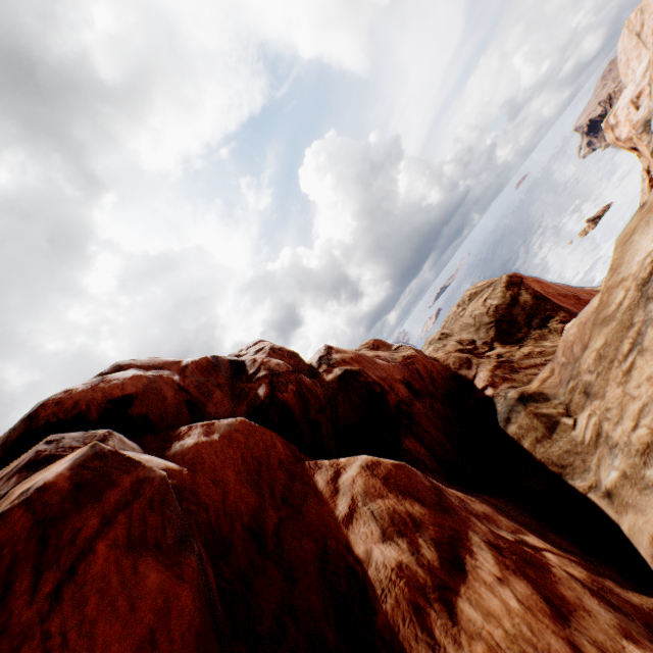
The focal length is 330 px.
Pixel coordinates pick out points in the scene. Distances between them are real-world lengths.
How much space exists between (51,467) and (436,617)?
4.46 metres

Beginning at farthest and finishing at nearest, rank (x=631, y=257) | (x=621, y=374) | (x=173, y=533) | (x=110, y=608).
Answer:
(x=631, y=257), (x=621, y=374), (x=173, y=533), (x=110, y=608)

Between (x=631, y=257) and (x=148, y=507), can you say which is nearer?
(x=148, y=507)

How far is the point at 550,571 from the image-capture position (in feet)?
14.9

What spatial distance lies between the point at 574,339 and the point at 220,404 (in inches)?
418

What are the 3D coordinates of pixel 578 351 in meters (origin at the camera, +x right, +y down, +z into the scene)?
(7.28, 0.72, 9.45)

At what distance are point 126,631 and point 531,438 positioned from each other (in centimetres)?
1014

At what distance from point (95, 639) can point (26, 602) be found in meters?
0.57

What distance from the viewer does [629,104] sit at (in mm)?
28047

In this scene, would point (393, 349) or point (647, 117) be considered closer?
point (393, 349)

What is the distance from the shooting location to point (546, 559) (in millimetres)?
4855

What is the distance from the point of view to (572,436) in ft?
28.1

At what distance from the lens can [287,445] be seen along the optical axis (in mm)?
7176

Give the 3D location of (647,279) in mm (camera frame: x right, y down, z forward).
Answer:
(6941, -1026, 7062)

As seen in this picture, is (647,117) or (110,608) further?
(647,117)

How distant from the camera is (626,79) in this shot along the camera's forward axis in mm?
57156

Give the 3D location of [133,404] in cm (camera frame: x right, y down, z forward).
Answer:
(-405, 163, 684)

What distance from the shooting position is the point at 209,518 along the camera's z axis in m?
4.67

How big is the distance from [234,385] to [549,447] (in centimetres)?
926

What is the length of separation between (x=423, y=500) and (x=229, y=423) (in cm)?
393

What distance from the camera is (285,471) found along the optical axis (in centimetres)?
650

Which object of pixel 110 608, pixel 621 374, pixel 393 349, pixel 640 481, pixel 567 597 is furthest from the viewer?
pixel 393 349

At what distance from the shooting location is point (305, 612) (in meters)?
4.21
